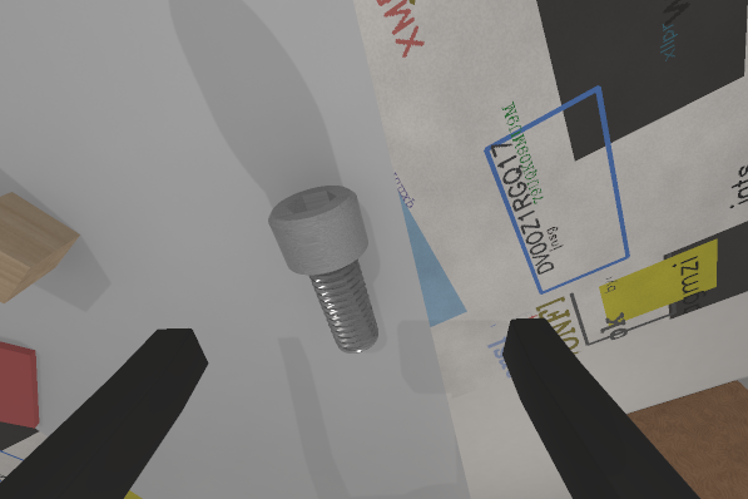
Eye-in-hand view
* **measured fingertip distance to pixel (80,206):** 120 millimetres
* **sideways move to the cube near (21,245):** 116 millimetres left
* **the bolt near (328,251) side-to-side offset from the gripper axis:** 9 millimetres left
